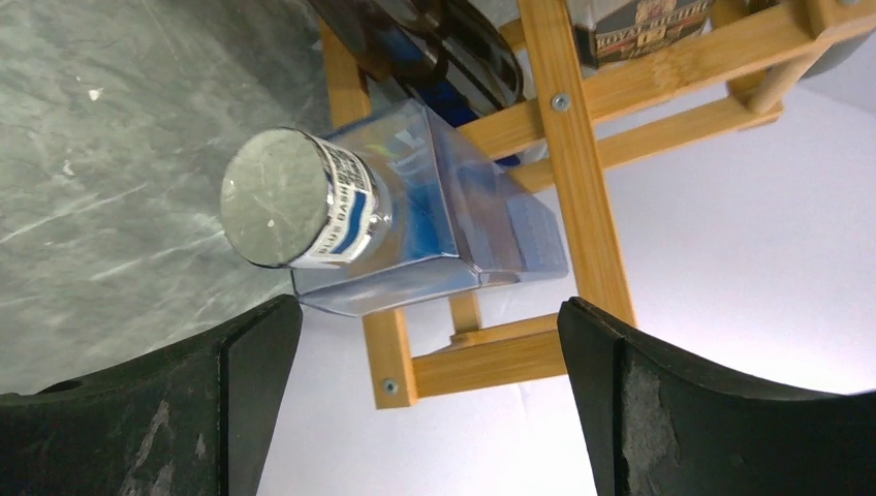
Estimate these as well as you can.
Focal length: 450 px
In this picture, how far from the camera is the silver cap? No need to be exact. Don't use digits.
ten centimetres

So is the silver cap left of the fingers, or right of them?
left

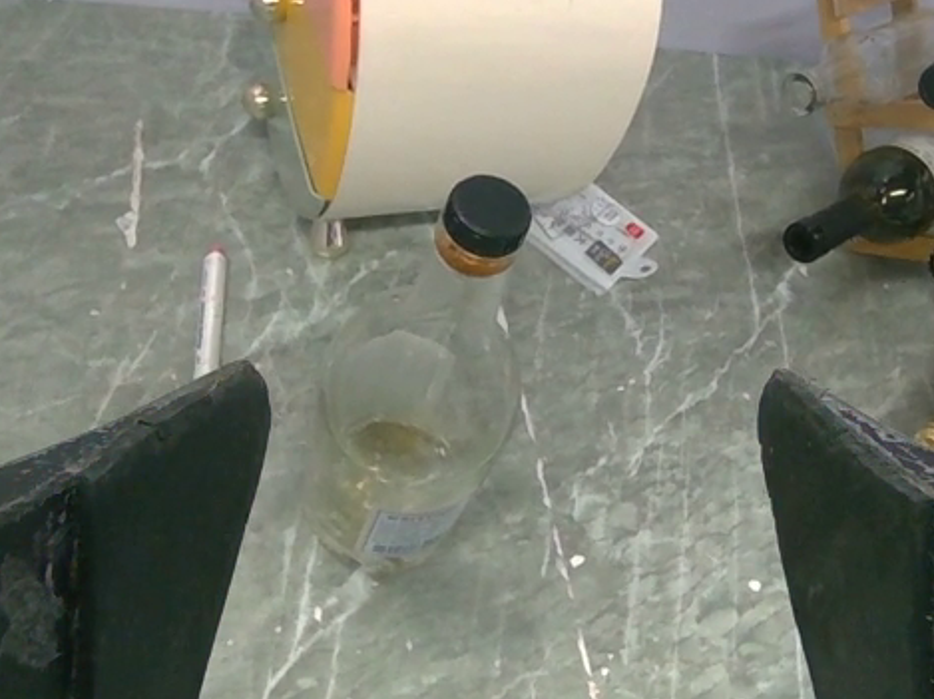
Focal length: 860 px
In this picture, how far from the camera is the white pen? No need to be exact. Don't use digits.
fifty-one centimetres

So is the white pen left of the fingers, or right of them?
left

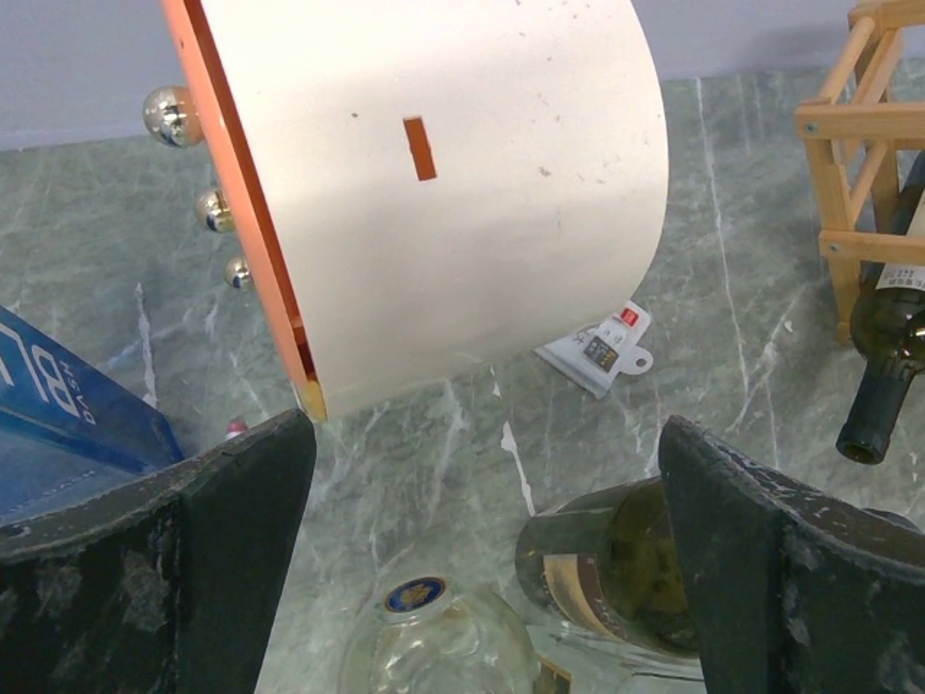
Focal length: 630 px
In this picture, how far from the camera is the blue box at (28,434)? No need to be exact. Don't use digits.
twenty-one centimetres

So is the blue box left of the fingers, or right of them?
left

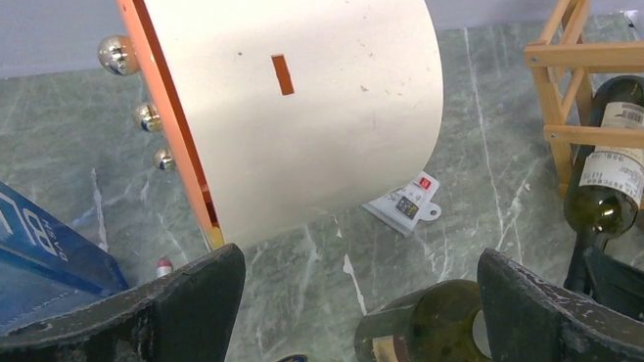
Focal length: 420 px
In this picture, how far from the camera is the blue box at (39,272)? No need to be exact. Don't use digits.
twenty-two centimetres

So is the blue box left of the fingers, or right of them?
left

